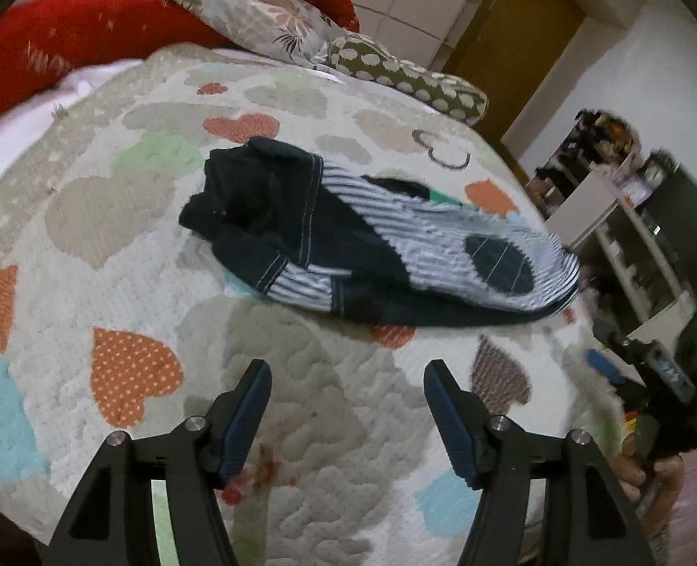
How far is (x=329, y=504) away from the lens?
12.5 cm

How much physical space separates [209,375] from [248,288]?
63 mm

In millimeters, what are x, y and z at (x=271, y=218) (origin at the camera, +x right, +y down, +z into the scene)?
(-53, -45, 194)

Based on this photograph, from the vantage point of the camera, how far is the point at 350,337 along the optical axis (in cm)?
18.9

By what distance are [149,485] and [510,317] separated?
291mm

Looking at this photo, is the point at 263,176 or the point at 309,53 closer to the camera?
the point at 263,176

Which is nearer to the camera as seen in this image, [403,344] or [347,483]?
[347,483]

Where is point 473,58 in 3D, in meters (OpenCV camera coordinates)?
(1.136, -2.052, 1.907)

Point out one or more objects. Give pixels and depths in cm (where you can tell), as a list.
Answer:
- spotted bolster [413,82]: 57.0 cm
- heart-patterned bedspread [127,263]: 15.5 cm
- wooden door [513,39]
- floral pillow [265,15]

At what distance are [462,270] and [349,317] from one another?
10.0cm

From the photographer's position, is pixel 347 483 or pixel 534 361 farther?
pixel 534 361

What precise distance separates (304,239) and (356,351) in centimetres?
8.5

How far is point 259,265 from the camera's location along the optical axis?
0.180 meters

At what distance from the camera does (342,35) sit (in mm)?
532

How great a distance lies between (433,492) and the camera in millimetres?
144

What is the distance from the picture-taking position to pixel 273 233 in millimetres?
194

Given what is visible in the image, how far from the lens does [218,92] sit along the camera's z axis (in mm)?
323

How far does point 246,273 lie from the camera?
178 millimetres
